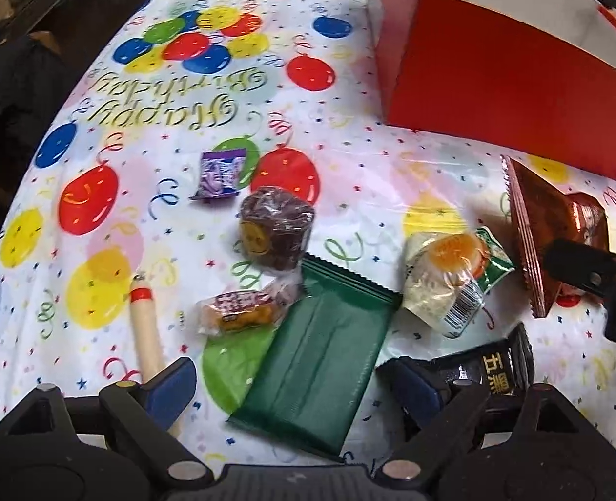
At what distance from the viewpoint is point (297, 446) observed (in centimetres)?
14.4

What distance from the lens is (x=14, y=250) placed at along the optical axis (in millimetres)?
181

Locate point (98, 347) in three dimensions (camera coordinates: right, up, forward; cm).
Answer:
(-10.7, -4.8, 16.0)

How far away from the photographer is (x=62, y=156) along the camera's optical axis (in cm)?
21.6

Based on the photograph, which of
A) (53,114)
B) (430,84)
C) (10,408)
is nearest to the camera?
(10,408)

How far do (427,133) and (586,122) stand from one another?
12.5 cm

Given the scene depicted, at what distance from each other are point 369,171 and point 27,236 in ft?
0.73

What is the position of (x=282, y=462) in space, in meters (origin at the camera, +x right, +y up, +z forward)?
(-0.011, -0.094, 0.143)

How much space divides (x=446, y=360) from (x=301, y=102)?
192 millimetres

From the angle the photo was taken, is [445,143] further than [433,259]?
Yes

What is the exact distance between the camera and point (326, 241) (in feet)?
0.64

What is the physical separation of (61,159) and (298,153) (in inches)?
6.73

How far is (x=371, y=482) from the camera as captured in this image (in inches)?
2.15

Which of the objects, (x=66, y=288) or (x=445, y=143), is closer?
(x=66, y=288)

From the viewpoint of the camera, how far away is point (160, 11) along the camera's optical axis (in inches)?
12.58

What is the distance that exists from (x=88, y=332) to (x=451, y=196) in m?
0.22

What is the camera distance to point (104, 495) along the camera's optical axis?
1.73 inches

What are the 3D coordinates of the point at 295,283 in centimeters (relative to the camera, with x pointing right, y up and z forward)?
(-0.6, -1.6, 17.4)

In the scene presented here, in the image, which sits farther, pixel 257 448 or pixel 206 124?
pixel 206 124

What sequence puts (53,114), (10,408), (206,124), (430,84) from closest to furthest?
(10,408) < (430,84) < (206,124) < (53,114)

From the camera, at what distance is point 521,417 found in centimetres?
7.0

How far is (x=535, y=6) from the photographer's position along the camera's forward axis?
0.29 m

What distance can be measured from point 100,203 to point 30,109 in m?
0.27
